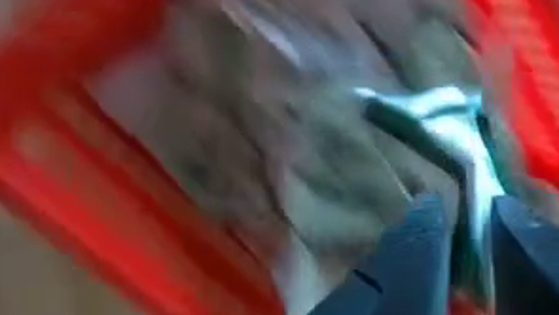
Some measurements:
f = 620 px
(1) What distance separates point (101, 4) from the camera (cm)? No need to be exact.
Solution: 16
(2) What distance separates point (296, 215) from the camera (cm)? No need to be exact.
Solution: 16
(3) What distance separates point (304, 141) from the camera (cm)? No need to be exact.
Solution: 15
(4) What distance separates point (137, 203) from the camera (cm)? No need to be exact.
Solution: 18
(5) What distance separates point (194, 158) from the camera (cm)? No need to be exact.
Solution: 17
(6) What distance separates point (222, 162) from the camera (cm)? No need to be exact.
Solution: 17
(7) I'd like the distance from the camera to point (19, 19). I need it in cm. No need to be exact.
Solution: 16
